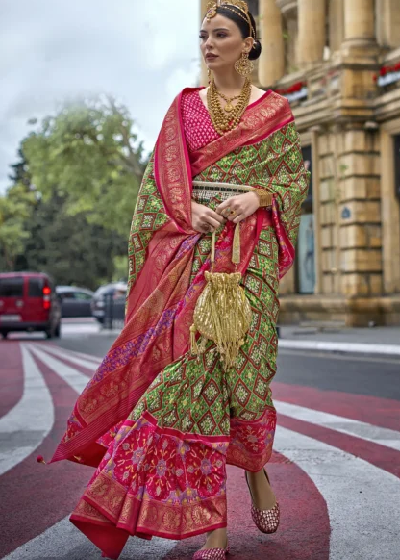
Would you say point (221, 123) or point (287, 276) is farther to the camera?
point (287, 276)

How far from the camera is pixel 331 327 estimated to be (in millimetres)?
20849

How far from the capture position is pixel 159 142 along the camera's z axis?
11.9ft

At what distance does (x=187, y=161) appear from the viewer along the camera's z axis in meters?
3.50

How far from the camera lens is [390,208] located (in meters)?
21.2

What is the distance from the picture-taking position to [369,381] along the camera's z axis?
32.4 feet

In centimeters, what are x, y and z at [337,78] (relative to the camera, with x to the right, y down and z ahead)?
(324, -472, 2181)

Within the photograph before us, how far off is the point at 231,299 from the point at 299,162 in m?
0.70

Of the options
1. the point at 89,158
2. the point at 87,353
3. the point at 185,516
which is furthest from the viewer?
the point at 89,158

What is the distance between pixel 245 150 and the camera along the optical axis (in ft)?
11.5

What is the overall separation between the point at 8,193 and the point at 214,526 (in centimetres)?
6027

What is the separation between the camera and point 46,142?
106 feet

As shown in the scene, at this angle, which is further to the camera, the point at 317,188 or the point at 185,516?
the point at 317,188

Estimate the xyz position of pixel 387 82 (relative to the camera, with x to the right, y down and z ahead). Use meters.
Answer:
(4.23, -4.47, 21.04)

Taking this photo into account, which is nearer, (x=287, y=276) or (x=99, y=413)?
(x=99, y=413)

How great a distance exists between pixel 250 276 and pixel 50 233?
62.2 meters

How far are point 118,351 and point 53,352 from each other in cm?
1426

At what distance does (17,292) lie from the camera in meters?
24.8

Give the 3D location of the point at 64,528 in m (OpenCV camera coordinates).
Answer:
(-0.54, 1.00, 3.72)

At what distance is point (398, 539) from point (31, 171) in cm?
3175

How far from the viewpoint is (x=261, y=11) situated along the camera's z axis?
1088 inches

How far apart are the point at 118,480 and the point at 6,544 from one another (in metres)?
0.69

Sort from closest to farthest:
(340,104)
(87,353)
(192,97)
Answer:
(192,97)
(87,353)
(340,104)
